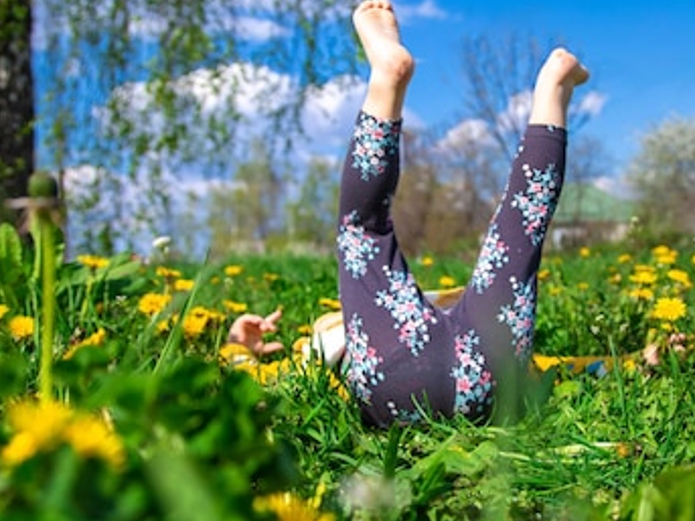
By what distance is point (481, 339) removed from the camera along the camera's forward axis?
1.92 meters

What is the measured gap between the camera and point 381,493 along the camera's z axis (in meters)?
0.87

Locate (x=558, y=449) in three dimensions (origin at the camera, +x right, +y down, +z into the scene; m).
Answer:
(0.37, 0.33, 1.57)

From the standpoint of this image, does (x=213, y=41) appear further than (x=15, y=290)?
Yes

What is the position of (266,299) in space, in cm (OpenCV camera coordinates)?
(-35, 17, 399)

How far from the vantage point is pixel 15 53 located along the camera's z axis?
5798 millimetres

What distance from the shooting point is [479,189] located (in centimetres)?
2704

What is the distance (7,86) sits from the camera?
5.82m

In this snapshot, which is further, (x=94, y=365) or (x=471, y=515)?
(x=471, y=515)

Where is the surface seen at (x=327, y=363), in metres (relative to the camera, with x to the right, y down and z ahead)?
(-0.04, 0.24, 2.07)

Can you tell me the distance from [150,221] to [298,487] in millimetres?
5604

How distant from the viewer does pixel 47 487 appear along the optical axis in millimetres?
662

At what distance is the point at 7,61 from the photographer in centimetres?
580

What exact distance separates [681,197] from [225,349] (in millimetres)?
33270

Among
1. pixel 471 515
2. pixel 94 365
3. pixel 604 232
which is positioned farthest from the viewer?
pixel 604 232

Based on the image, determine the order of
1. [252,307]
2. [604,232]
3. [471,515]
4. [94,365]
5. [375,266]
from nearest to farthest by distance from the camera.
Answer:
[94,365] → [471,515] → [375,266] → [252,307] → [604,232]

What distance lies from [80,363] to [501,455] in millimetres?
855

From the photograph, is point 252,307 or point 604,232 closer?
point 252,307

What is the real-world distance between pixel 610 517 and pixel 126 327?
163 centimetres

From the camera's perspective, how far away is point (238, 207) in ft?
138

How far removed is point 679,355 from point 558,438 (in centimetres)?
60

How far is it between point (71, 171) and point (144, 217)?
0.57m

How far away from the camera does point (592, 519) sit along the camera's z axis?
97cm
